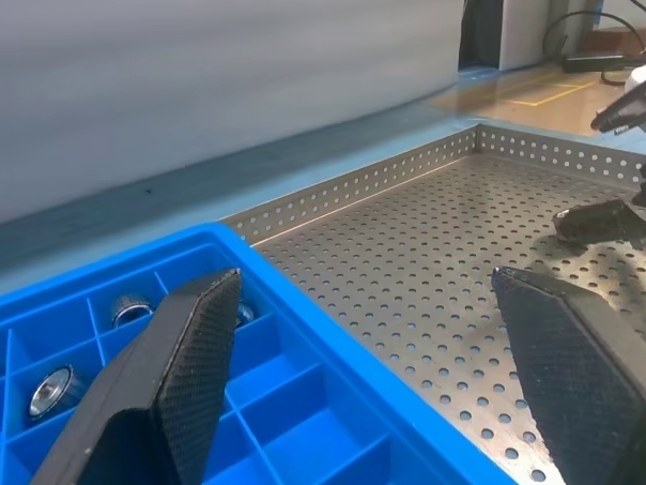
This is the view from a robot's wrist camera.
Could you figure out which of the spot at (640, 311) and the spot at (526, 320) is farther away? That would be the spot at (640, 311).
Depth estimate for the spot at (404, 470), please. Close to 186 millimeters.
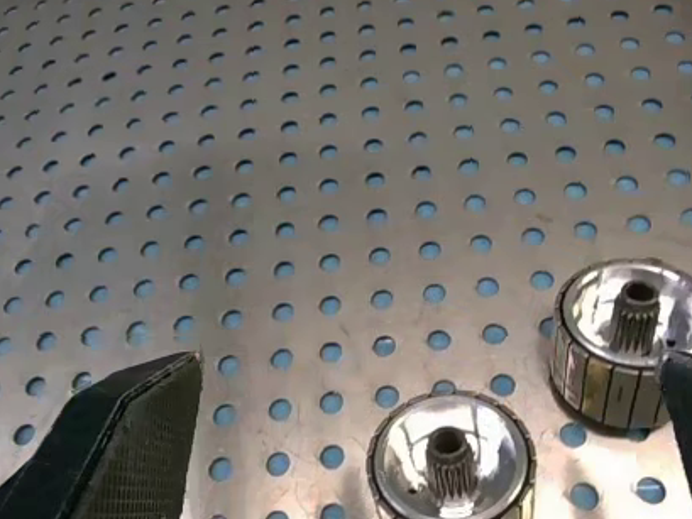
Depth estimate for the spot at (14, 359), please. Close to 212 millimeters.
